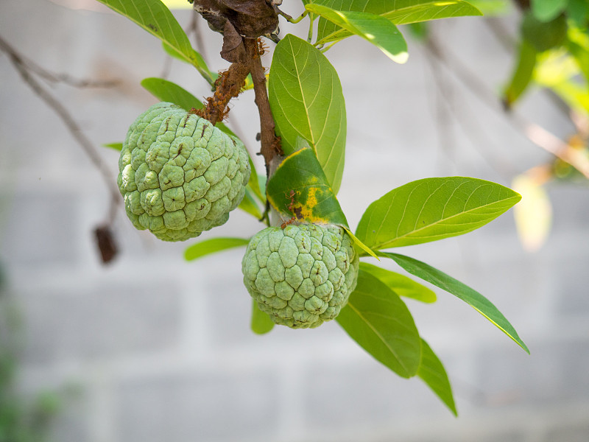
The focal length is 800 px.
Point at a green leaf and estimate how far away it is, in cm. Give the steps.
Position in the image: (432, 211)
Edges: (357, 230), (516, 193)
Span in pixels = sqrt((516 - 357)^2 + (230 - 193)^2) = 163 px
True span: about 8.8 cm
Depth = focal length * true span / span in pixels = 800 * 8.8 / 163 = 43.2 cm
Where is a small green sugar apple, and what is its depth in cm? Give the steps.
Position in the image: (180, 173)
Edges: (139, 116), (217, 225)
Span in pixels = sqrt((217 - 139)^2 + (225 - 116)^2) = 134 px
True span: about 6.6 cm
Depth = focal length * true span / span in pixels = 800 * 6.6 / 134 = 39.4 cm
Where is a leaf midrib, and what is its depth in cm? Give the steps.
Position in the image: (434, 224)
Edges: (370, 246), (515, 196)
Span in pixels = sqrt((515 - 370)^2 + (246 - 196)^2) = 153 px
True span: about 8.7 cm
Depth = focal length * true span / span in pixels = 800 * 8.7 / 153 = 45.5 cm
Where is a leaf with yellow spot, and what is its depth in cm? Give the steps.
Position in the image: (304, 191)
Edges: (280, 163), (344, 226)
Span in pixels = sqrt((344 - 280)^2 + (226 - 163)^2) = 90 px
True span: about 4.7 cm
Depth = focal length * true span / span in pixels = 800 * 4.7 / 90 = 41.8 cm
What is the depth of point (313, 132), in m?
0.43
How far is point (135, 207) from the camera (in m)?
0.40
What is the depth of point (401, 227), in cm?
44.0
